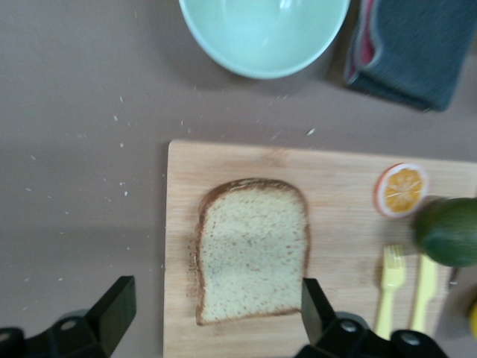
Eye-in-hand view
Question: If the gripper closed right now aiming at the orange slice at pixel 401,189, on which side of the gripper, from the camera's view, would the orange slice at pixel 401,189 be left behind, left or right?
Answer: Right

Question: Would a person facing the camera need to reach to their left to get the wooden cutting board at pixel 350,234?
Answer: Yes

